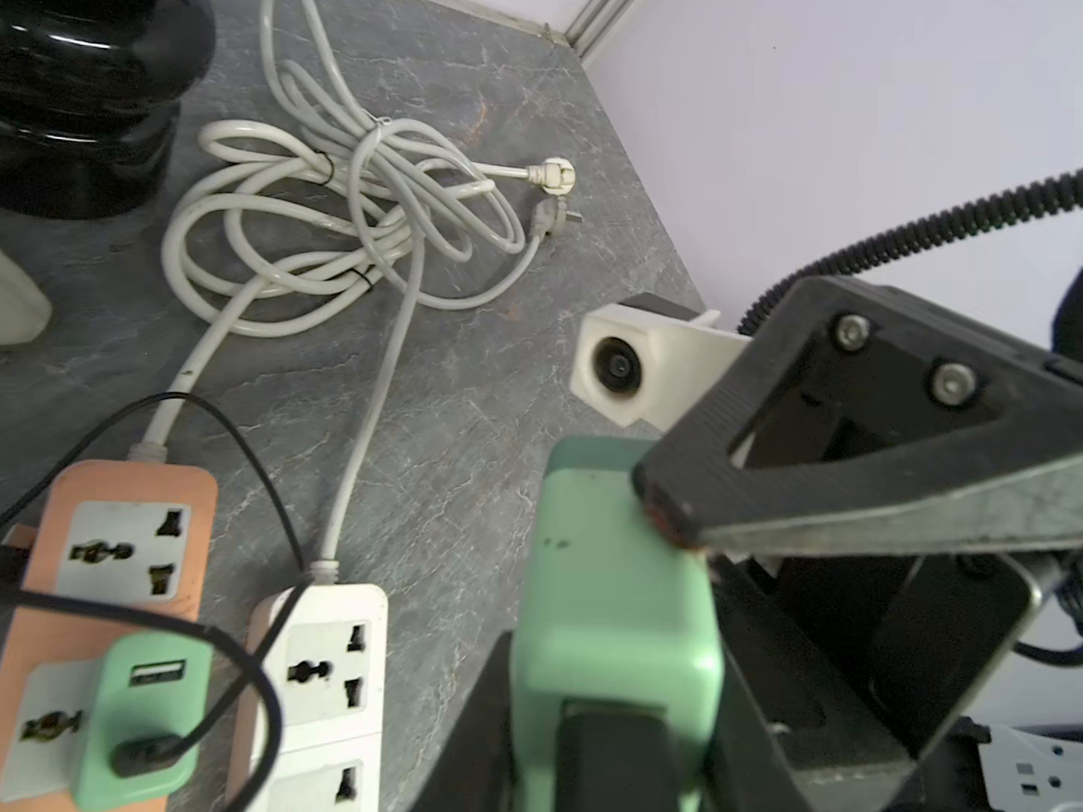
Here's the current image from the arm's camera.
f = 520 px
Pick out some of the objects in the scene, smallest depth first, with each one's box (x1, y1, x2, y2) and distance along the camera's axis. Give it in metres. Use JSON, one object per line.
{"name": "white plastic object", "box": [56, 501, 192, 606], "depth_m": 0.188}
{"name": "white plastic object", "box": [528, 157, 576, 197], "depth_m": 0.475}

